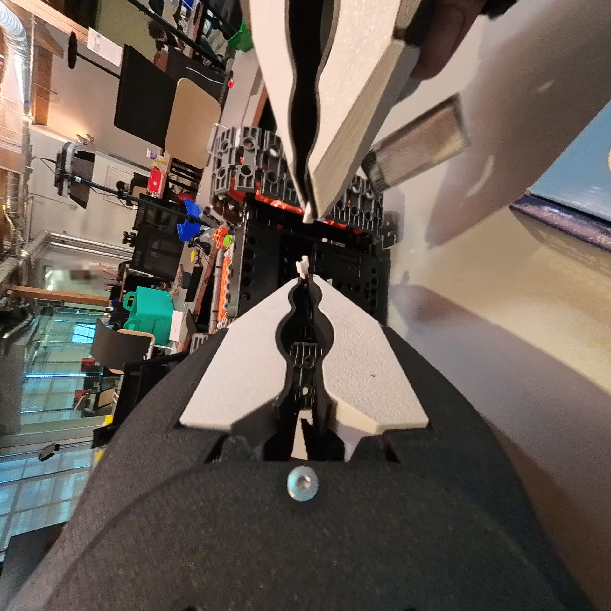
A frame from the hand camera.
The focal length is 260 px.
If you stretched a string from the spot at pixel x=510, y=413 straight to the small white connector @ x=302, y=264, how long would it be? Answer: Just about 13.5 cm.
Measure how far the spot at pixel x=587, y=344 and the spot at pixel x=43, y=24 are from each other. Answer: About 875.9 cm.
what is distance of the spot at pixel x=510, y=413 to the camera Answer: The camera is 13.5 cm from the spot at pixel x=510, y=413.
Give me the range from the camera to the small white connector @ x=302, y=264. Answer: About 14.0 cm from the camera.
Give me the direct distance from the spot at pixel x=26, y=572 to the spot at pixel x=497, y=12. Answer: Around 697.0 cm, point to point.
